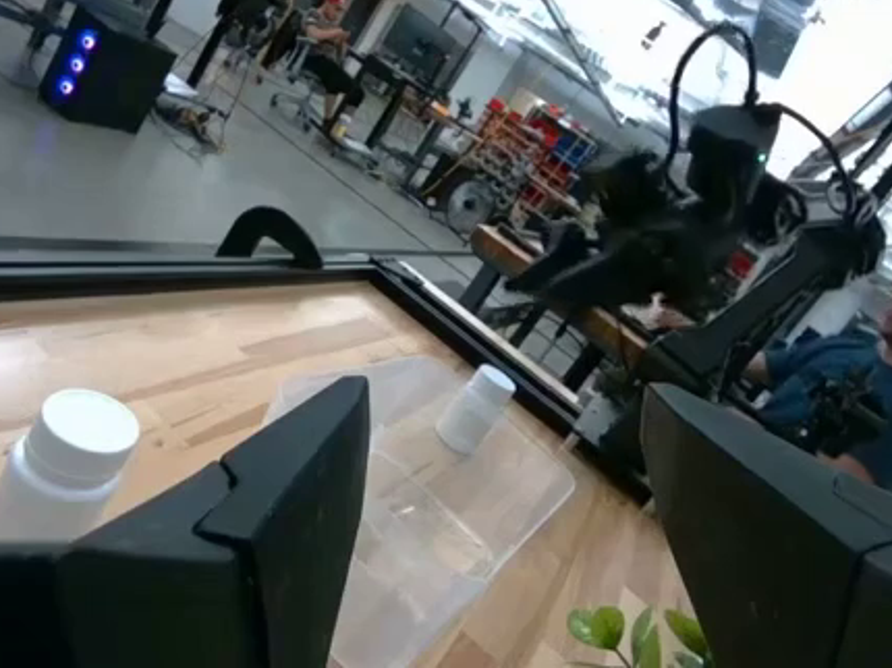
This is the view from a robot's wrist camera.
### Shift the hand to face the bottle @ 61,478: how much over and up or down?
The move is 15 centimeters to the left and 9 centimeters down.

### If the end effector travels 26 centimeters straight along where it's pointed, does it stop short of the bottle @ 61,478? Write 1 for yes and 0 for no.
0

